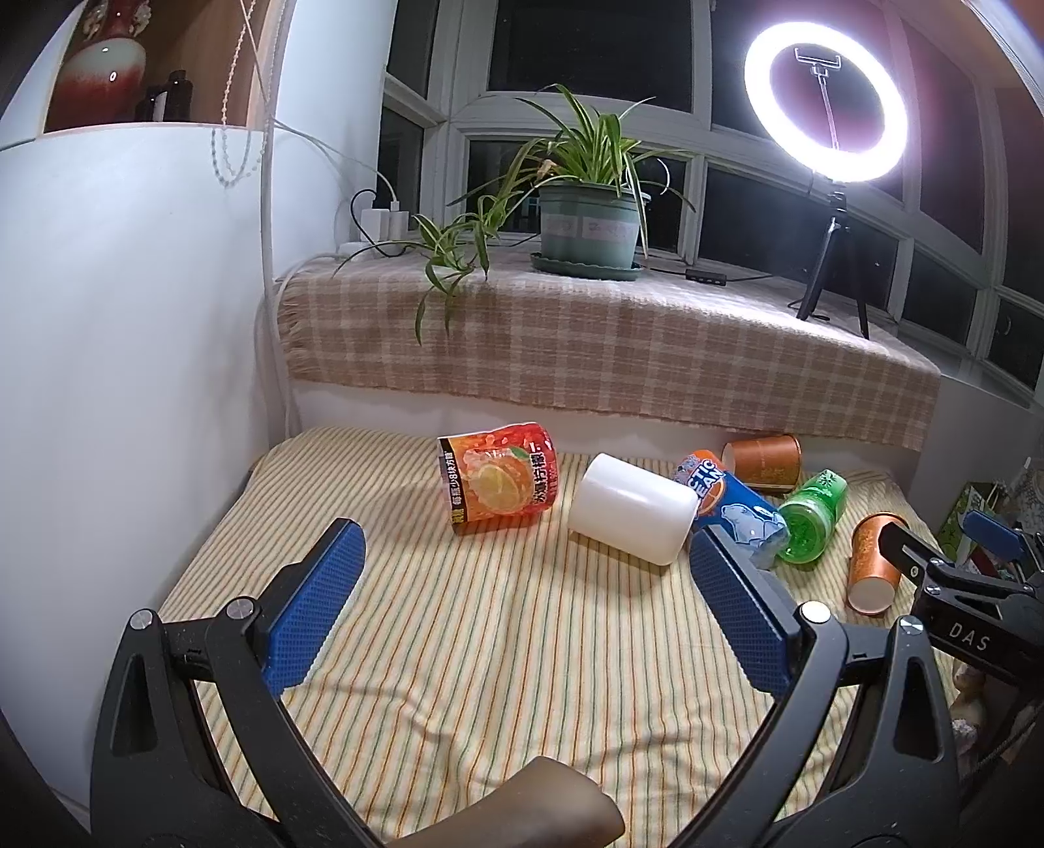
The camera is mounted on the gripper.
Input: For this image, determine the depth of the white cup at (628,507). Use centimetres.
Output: 30.5 centimetres, roughly.
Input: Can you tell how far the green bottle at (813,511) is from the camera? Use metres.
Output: Looks like 0.289 metres.
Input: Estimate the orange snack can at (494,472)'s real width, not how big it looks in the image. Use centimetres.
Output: About 9.5 centimetres.
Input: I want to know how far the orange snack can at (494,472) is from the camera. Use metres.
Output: Its depth is about 0.328 metres.
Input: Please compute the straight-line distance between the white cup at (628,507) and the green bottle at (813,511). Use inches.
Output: It comes to 7.2 inches.
